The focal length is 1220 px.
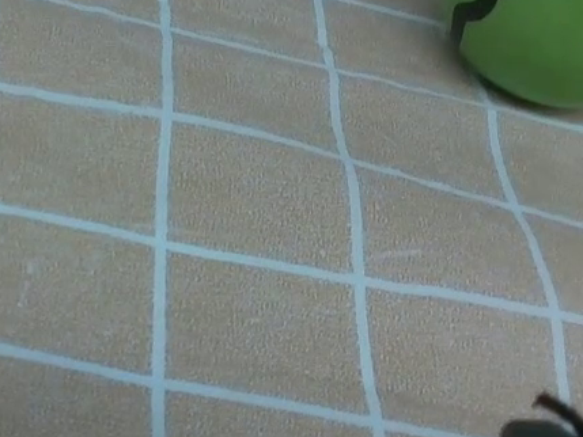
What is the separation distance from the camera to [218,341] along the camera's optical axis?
0.875ft

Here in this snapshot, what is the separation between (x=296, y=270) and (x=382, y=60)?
0.095 meters

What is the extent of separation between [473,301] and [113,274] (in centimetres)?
9.0

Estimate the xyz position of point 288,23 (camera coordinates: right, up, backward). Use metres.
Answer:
(-0.001, 0.056, -0.356)

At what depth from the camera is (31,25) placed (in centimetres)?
31.4

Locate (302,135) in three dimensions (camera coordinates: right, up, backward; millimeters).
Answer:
(3, 22, -324)

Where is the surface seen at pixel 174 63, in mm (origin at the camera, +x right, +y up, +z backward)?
(-31, 41, -325)

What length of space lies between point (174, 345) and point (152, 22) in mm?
109

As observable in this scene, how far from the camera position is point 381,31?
0.371 meters

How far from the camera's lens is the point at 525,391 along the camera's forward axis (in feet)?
0.957

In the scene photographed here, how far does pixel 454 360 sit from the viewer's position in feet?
0.950

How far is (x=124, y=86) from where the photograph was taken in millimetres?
311

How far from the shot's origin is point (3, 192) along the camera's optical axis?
0.890ft

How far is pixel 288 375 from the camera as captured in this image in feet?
0.879

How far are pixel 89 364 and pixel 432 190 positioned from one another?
0.382 ft

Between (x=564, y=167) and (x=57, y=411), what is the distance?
0.176 m

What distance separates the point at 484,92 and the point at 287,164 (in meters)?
0.081

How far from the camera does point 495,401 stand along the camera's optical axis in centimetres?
28.6
